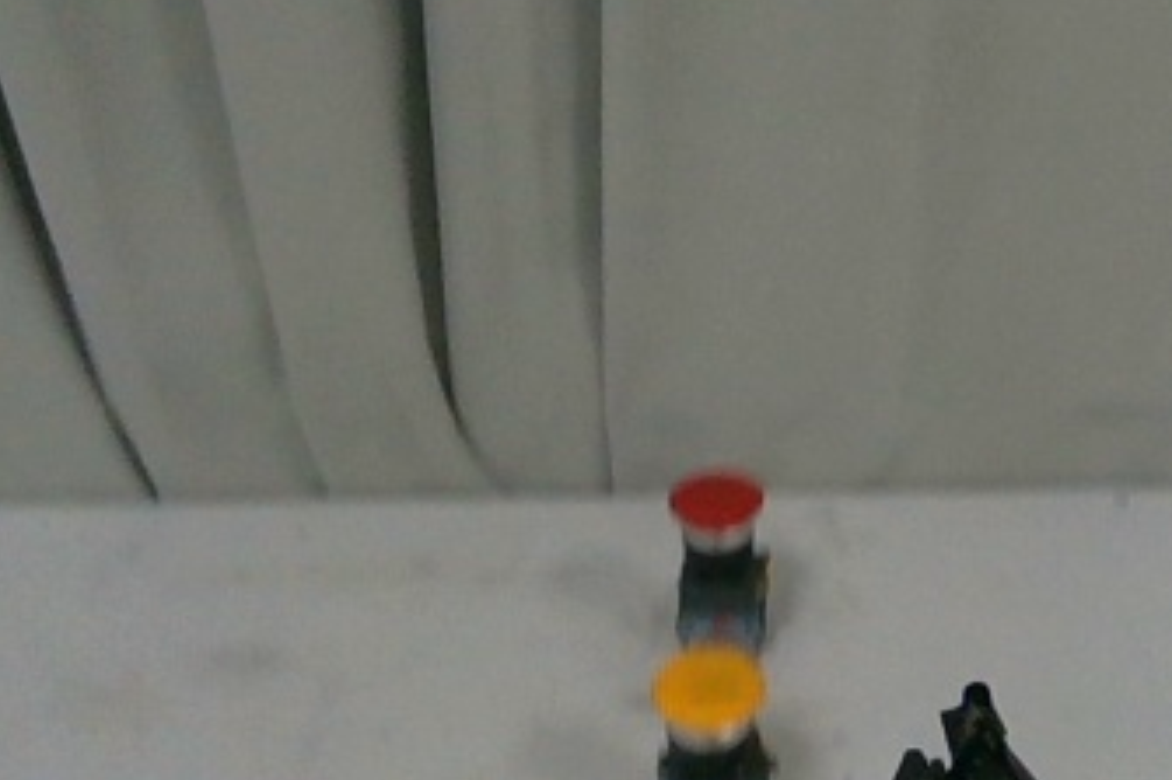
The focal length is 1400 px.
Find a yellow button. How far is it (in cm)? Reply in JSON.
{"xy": [711, 690], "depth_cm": 46.4}
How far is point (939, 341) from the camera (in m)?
0.626
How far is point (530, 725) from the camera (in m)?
0.556
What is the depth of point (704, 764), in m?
0.467
